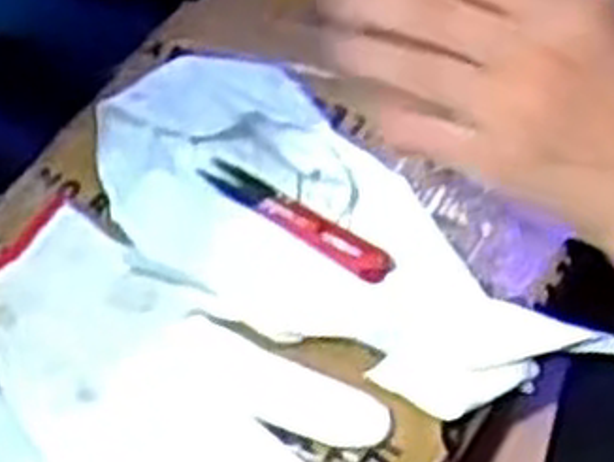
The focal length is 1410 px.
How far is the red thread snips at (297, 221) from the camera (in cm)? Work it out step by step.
Opposite edges: (199, 169), (384, 279)
True size ≈ 10.2 cm
Size in the image = √((384 − 199)² + (279 − 169)²) = 215 px
Distance from the camera = focal length × true size ÷ size in the image = 1410 × 10.2 ÷ 215 = 66.9 cm
